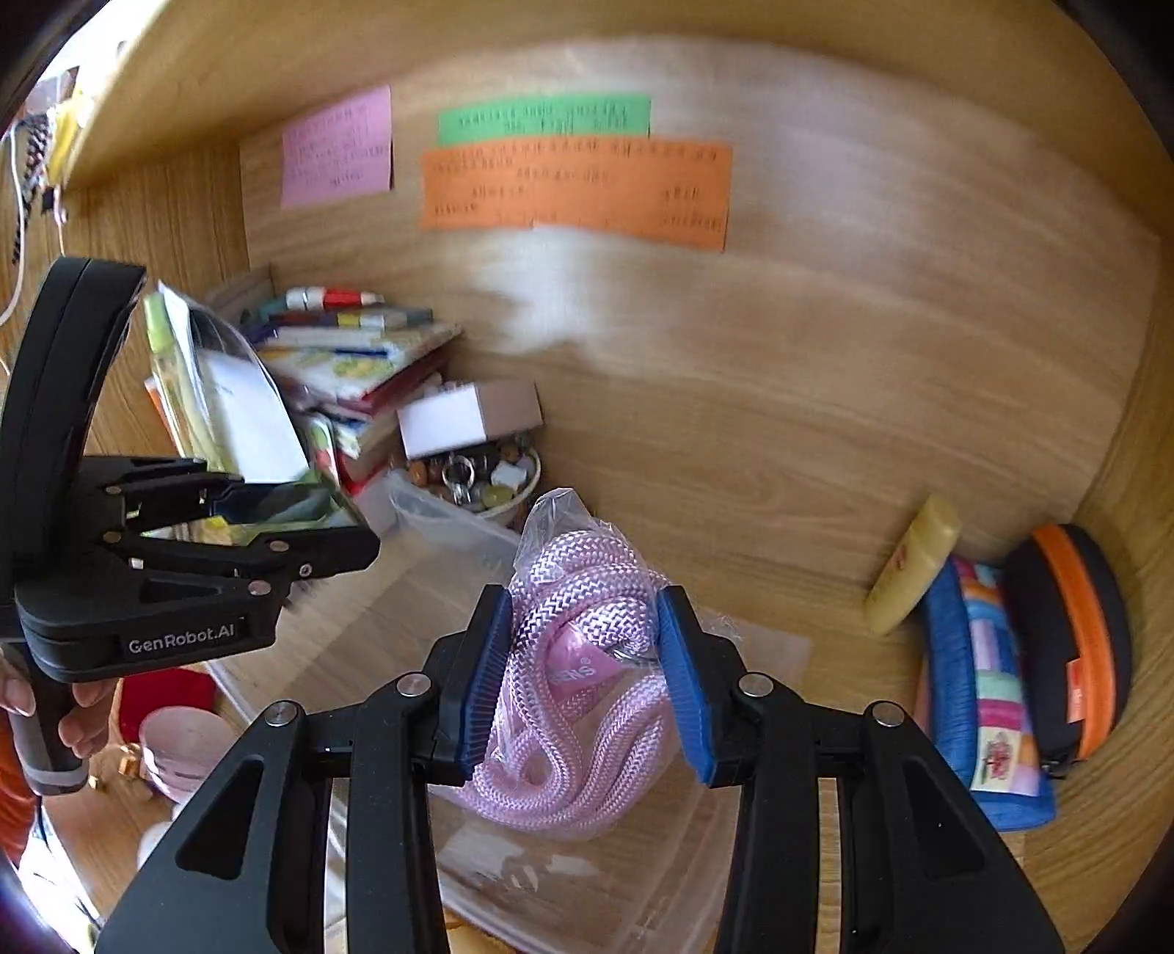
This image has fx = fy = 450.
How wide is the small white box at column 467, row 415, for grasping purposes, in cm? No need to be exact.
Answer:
4 centimeters.
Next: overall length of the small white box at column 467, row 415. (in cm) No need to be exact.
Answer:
10 centimeters.
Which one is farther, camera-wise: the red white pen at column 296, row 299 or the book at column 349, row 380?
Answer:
The red white pen.
